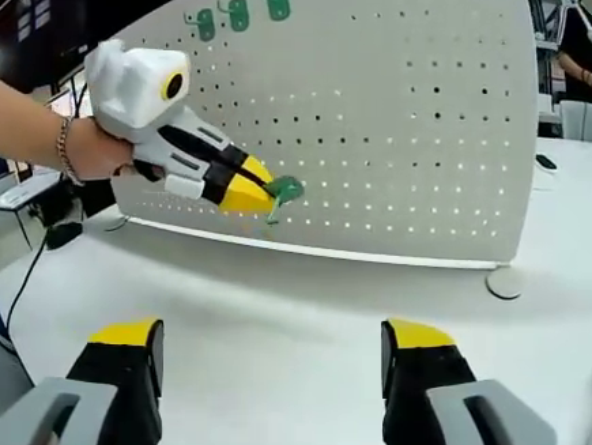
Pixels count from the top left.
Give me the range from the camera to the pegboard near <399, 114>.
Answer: 10.4 inches.
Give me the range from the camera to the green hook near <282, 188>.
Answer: 9.4 inches.
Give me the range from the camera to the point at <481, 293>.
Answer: 10.6 inches.
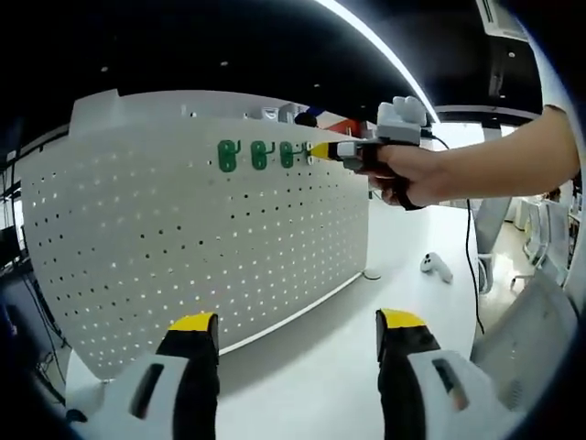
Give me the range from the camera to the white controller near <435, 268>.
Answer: 17.4 inches.
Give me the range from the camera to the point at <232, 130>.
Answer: 9.4 inches.
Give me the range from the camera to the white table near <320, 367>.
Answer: 9.6 inches.
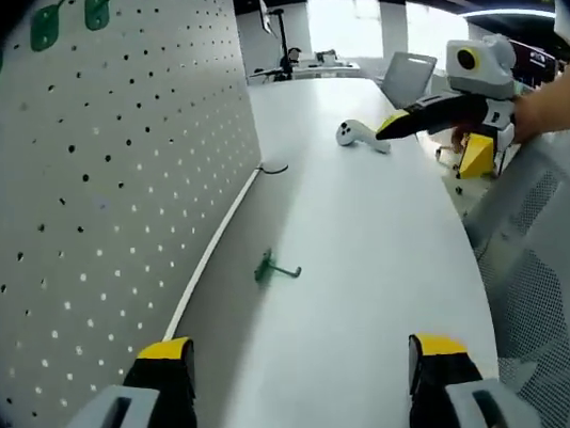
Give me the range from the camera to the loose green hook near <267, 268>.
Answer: 10.0 inches.
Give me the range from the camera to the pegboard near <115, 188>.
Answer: 5.8 inches.
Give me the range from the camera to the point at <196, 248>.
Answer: 10.4 inches.
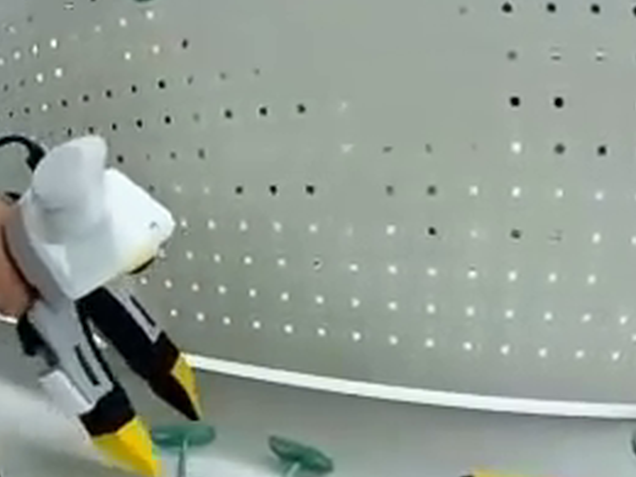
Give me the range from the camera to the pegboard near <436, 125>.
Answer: 11.4 inches.
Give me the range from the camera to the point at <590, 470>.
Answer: 10.5 inches.
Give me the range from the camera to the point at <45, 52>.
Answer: 14.4 inches.
